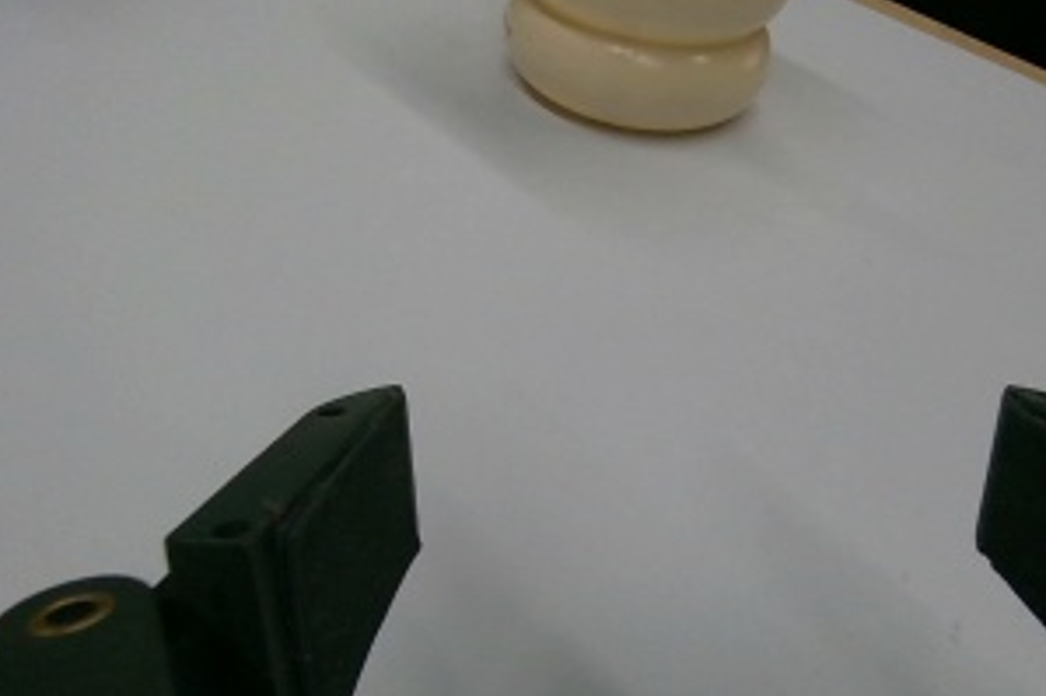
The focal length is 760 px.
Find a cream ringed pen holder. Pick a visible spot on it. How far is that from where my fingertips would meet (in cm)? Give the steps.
Where the fingertips would meet: pixel (691, 460), depth ≈ 11.2 cm
Cream ringed pen holder: pixel (641, 54), depth ≈ 25.4 cm
Ahead = object depth − fingertip depth = 25.4 − 11.2 = 14.2 cm
Right of the fingertips ≈ -0.5 cm
Down from the fingertips ≈ -12.6 cm
Distance = √(ahead² + right² + down²) = √(14.2² + (-0.5)² + (-12.6)²) = 19.0 cm
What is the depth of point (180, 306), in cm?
18.7
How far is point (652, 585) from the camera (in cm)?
15.3
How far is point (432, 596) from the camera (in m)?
0.14
